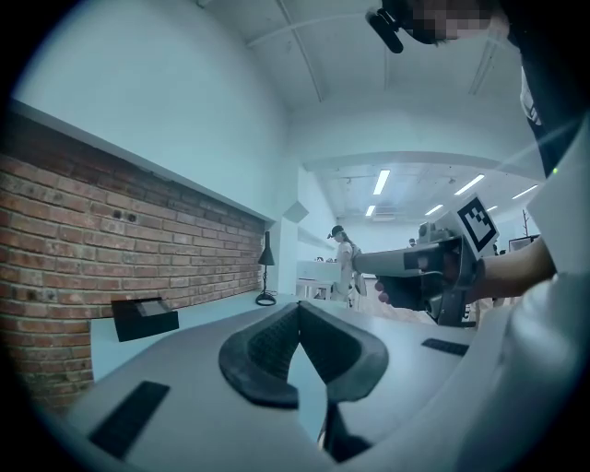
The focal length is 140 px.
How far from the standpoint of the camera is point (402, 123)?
3.532ft

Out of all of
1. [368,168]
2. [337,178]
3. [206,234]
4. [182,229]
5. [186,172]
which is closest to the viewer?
[186,172]

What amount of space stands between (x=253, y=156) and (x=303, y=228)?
4.153 ft

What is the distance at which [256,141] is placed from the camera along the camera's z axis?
41.43 inches

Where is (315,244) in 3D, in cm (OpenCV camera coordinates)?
(53.8, 24.5, 340.1)

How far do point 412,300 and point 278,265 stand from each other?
1.204m

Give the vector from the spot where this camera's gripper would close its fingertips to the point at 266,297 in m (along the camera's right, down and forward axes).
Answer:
(-0.212, 0.420, 0.883)

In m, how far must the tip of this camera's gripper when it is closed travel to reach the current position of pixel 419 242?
0.195

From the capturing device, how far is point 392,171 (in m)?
2.817

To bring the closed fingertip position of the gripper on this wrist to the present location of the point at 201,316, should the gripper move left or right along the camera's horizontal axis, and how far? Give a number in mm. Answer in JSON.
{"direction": "left", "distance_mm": 483}

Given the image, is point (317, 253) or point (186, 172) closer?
point (186, 172)

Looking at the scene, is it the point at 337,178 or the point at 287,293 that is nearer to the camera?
the point at 287,293

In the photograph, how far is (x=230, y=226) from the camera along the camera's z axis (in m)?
1.013

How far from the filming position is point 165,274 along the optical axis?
0.557m

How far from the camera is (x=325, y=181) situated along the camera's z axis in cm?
346.2

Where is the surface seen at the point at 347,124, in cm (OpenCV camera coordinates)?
(62.1, -128.6, 132.4)

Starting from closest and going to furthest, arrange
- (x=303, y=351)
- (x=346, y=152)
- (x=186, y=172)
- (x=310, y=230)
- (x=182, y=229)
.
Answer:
1. (x=303, y=351)
2. (x=186, y=172)
3. (x=182, y=229)
4. (x=346, y=152)
5. (x=310, y=230)

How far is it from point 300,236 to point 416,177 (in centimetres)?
360.9

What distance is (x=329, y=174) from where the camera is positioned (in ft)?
10.327

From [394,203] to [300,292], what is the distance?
16.239ft

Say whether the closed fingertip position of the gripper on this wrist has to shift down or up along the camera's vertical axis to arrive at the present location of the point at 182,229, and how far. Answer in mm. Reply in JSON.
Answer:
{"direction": "up", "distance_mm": 86}

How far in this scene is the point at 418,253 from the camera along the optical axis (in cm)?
12.5

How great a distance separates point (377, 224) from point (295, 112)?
523.1cm

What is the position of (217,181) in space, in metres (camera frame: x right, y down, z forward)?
(-0.451, -0.316, 0.732)

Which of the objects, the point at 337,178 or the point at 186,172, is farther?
the point at 337,178

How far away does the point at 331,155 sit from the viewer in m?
1.370

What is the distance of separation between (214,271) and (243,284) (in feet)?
1.099
